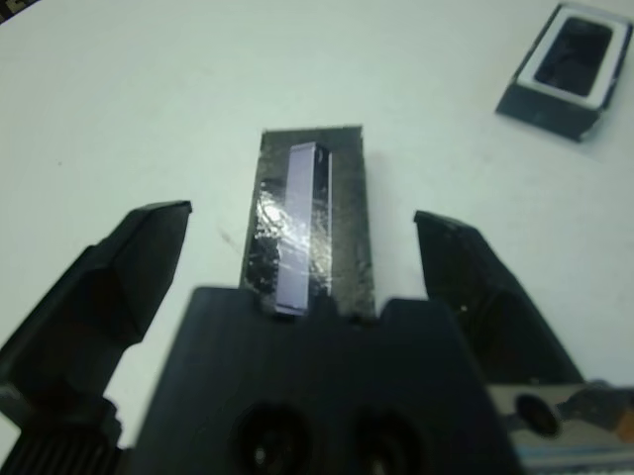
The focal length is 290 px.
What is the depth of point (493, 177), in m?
0.159
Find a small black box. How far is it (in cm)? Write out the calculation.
Position in the image: (560, 89)
Edges: (528, 52), (614, 84)
Apparent size = √((614 - 528)² + (84 - 52)²) = 92 px
True size ≈ 4.9 cm
Distance from the camera = focal length × true size / apparent size = 290 × 4.9 / 92 = 15.4 cm
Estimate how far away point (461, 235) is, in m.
0.083
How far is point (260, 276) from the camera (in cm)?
11.9
